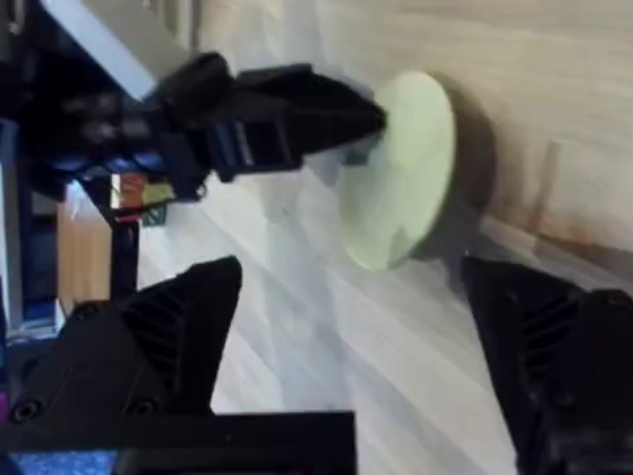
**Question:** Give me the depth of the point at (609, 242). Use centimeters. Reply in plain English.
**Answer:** The point at (609, 242) sits 20cm from the camera.

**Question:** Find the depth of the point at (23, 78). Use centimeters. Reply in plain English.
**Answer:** The point at (23, 78) lies at roughly 30cm from the camera.

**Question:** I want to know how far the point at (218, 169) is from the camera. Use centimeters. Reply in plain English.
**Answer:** The point at (218, 169) lies at roughly 29cm from the camera.

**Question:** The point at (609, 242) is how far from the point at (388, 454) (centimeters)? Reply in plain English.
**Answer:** distance from the point at (388, 454) to the point at (609, 242) is roughly 21cm

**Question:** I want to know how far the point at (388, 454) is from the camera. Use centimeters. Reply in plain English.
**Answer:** The point at (388, 454) has a depth from the camera of 33cm.

